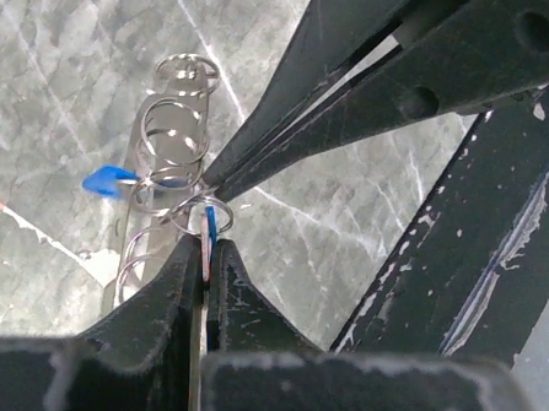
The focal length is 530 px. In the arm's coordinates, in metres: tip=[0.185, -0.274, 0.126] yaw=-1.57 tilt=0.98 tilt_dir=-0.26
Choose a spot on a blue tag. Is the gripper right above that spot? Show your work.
Blue tag: at (98, 187)
Going straight down, the gripper lands at: (137, 230)
Offset right in the image ≈ -0.019 m
Offset up in the image ≈ 0.020 m
Image right, in the arm's axes = (cos(yaw), sin(yaw)) = (cos(-1.57), sin(-1.57)) = (0.001, -1.000)
Image up, in the arm's axes = (-sin(yaw), cos(yaw)) = (1.000, 0.001)
Move = offset right × image right + offset up × image up = -0.019 × (0.001, -1.000) + 0.020 × (1.000, 0.001) = (0.020, 0.019) m
Goal = tip + move = (0.185, -0.274) + (0.020, 0.019) = (0.205, -0.255) m
Distance to move = √(0.020² + 0.019²) = 0.028 m
Lined up (within 0.02 m)? 0.028 ≥ 0.02, so no
